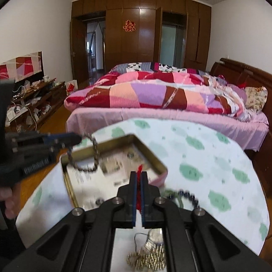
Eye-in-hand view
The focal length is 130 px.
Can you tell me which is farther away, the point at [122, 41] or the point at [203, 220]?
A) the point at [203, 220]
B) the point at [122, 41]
B) the point at [122, 41]
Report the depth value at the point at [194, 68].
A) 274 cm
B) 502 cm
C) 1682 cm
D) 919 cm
A) 274 cm
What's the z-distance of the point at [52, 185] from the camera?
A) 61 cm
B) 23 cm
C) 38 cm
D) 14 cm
B) 23 cm
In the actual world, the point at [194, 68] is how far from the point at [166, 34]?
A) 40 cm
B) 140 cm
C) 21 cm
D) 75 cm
B) 140 cm
